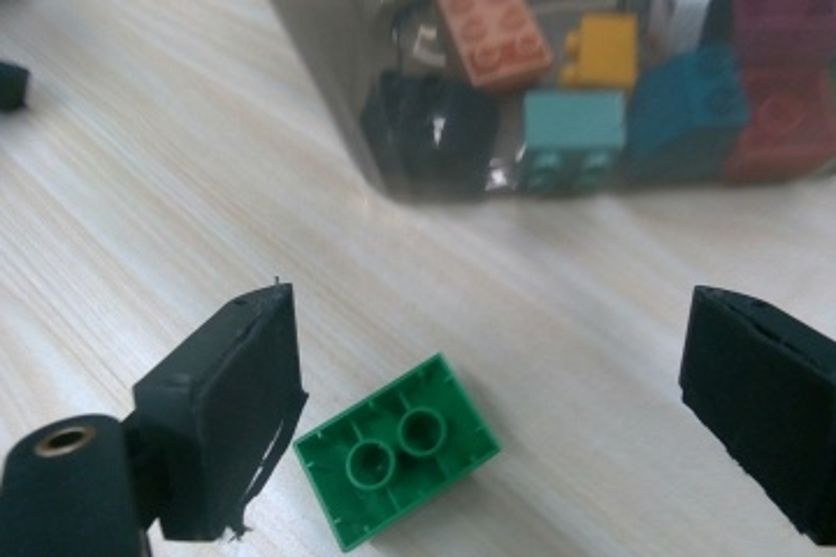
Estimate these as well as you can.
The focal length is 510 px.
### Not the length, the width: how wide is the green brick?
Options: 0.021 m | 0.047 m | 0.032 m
0.032 m

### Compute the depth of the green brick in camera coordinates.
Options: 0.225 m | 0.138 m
0.138 m

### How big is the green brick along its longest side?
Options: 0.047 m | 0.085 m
0.047 m

